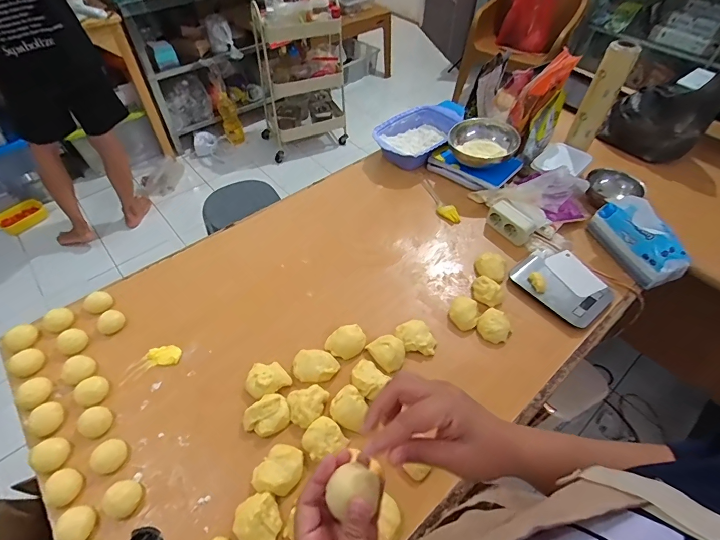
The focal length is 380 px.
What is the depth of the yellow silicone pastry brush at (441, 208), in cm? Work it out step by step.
Edge pixels: (422, 183), (460, 221)
Physical size parallel to the image plane ≈ 13.7 cm
Apparent size = sqrt((460 - 422)^2 + (221 - 183)^2) = 54 px
Depth = focal length * physical size / apparent size = 380 * 13.7 / 54 = 96.4 cm
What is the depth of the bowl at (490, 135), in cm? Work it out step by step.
Edge pixels: (447, 142), (520, 142)
Physical size parallel to the image plane ≈ 19.2 cm
Apparent size = 520 - 447 = 73 px
Depth = focal length * physical size / apparent size = 380 * 19.2 / 73 = 99.9 cm
